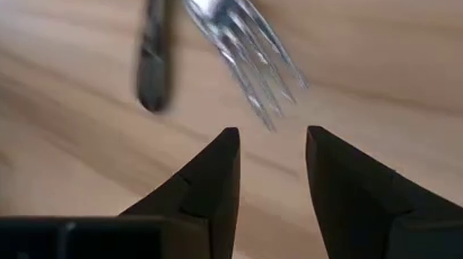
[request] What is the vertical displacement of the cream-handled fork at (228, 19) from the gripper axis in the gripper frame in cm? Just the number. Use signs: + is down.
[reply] -2.6
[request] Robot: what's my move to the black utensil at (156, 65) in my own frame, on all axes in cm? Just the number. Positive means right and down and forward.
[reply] [-5.1, +0.0, +6.6]
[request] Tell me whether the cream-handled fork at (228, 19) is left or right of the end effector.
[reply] left
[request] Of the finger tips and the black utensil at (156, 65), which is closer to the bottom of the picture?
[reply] the finger tips
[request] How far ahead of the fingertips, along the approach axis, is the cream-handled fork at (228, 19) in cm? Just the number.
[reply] 4.7
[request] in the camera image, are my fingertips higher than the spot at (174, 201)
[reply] yes
